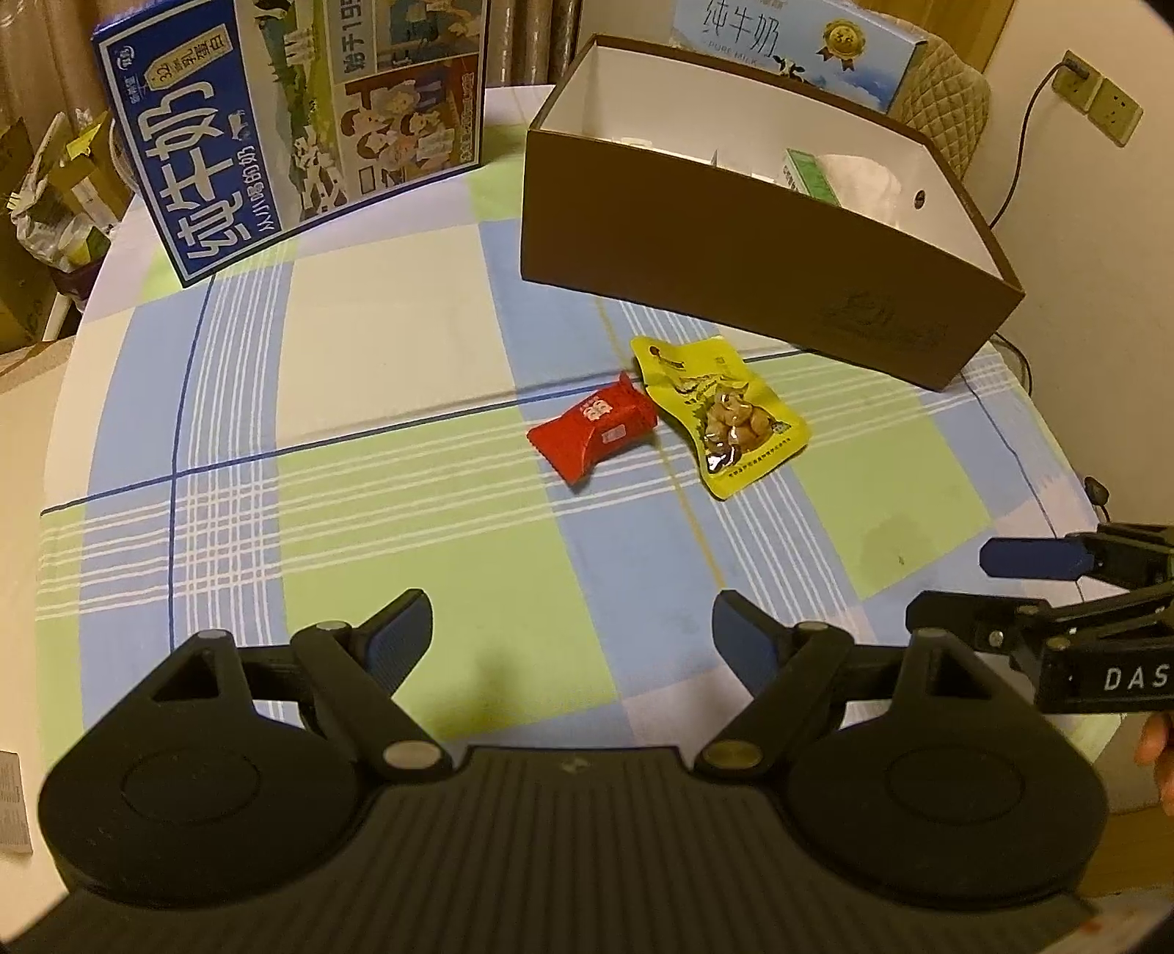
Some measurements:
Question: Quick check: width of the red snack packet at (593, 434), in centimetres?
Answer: 3.4 cm

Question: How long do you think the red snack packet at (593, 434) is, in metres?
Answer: 0.064 m

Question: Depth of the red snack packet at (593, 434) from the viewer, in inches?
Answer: 11.1 in

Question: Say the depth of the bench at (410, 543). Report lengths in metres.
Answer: 0.268 m

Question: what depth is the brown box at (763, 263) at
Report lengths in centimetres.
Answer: 31.1 cm

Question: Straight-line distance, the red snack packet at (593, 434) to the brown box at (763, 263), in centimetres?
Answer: 15.7 cm

